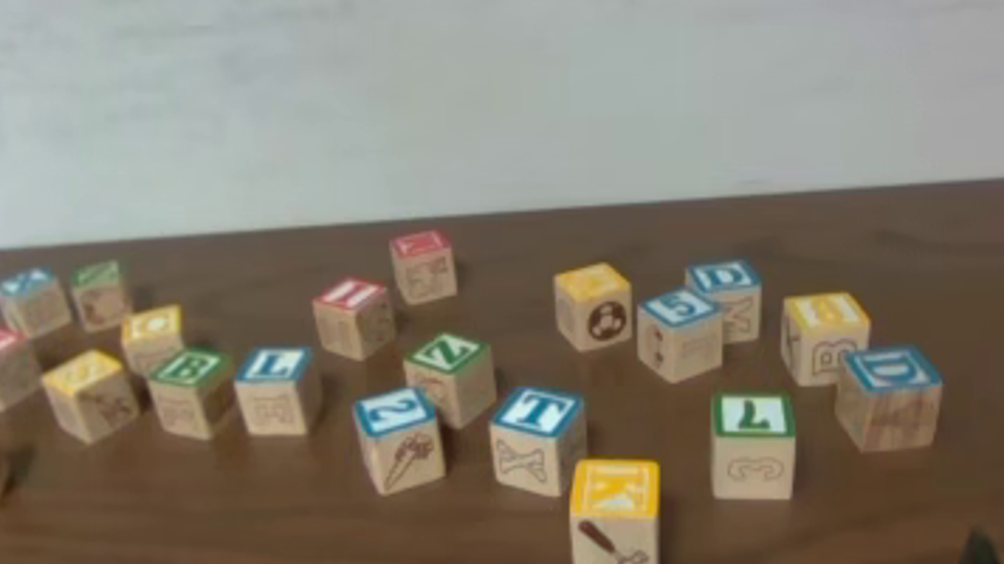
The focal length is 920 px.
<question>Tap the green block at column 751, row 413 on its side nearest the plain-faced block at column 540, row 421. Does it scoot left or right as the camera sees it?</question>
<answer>Right.</answer>
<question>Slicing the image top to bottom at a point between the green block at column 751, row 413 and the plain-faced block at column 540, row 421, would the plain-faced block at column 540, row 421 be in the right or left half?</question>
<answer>Left.</answer>
